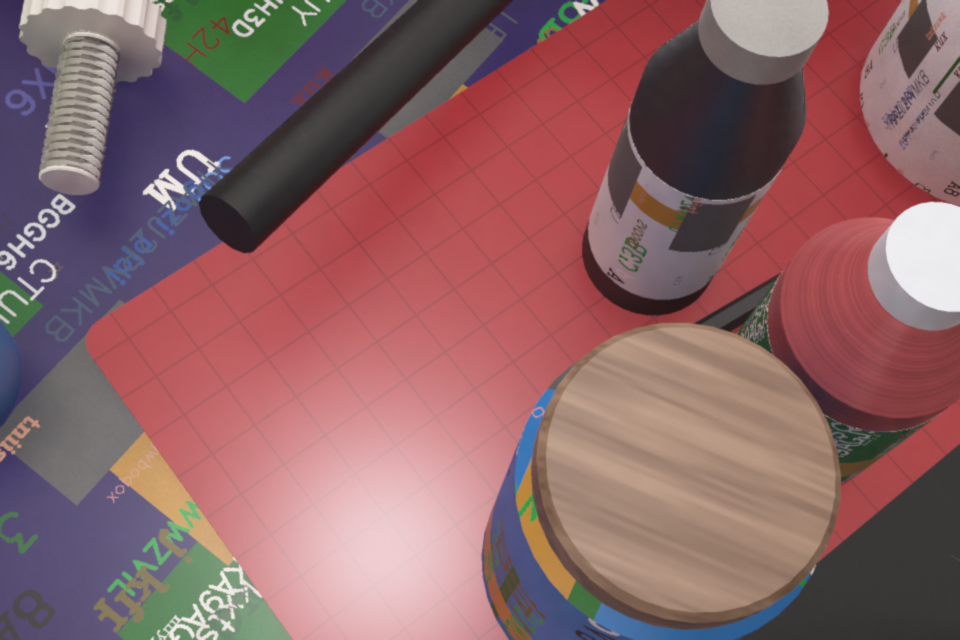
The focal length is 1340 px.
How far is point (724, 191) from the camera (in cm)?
37.8
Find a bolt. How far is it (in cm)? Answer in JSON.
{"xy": [87, 76], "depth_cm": 44.8}
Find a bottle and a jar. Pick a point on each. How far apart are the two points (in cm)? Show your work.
Bottle: at (700, 150), depth ≈ 36.4 cm
Jar: at (662, 494), depth ≈ 31.5 cm
Offset in the image plane ≈ 8.9 cm
Depth offset = 36.4 − 31.5 = 4.9 cm
Distance = √(offset in the image plane² + depth offset²) = √(8.9² + 4.9²) = 10.2 cm
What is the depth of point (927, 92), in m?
0.452
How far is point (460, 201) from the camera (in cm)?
47.7
